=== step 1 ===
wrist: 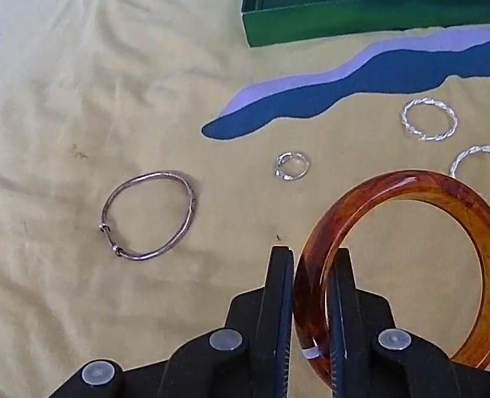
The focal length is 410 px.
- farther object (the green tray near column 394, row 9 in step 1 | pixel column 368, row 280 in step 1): the green tray near column 394, row 9 in step 1
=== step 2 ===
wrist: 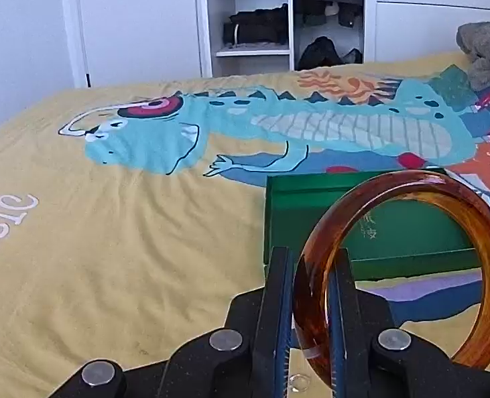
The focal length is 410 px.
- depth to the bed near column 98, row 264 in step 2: 55.5 cm
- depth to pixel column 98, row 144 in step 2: 91.6 cm
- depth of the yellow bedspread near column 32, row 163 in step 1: 31.6 cm
